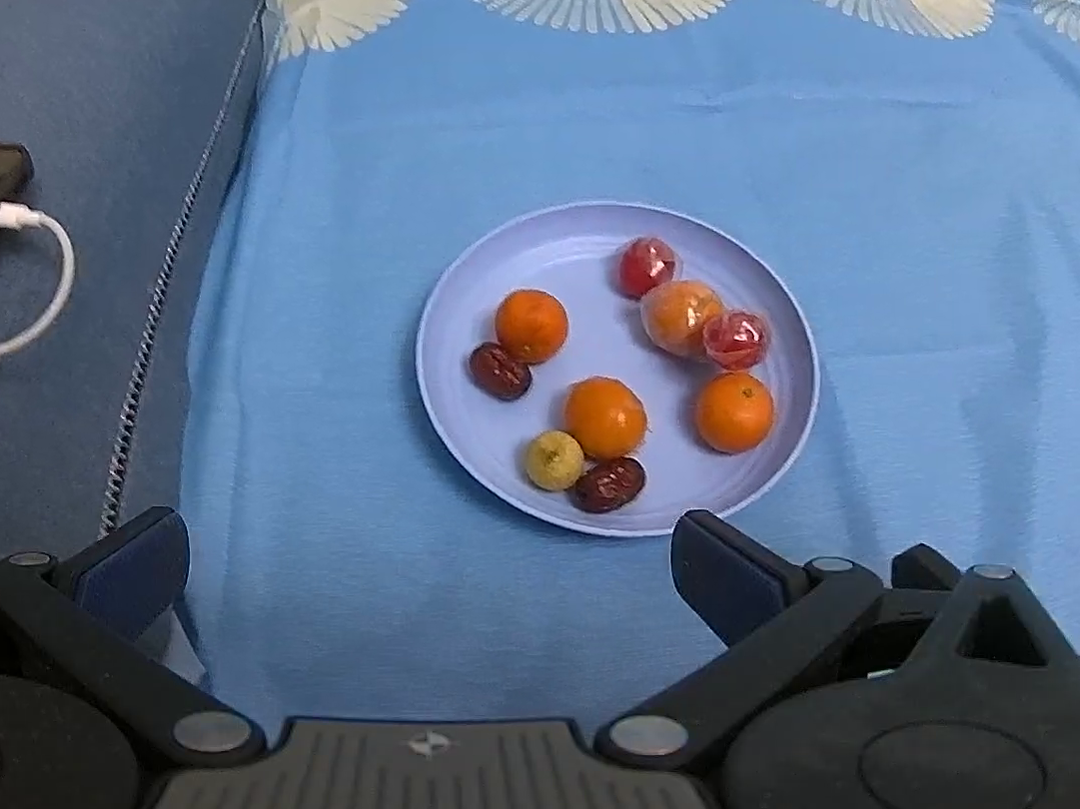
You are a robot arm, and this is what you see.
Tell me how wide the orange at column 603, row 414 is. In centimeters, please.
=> The orange at column 603, row 414: about 4.0 centimeters.
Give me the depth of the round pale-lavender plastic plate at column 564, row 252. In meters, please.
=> It's 0.407 meters away.
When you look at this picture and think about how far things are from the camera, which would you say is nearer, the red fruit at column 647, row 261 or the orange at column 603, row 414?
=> The orange, by the look of it.
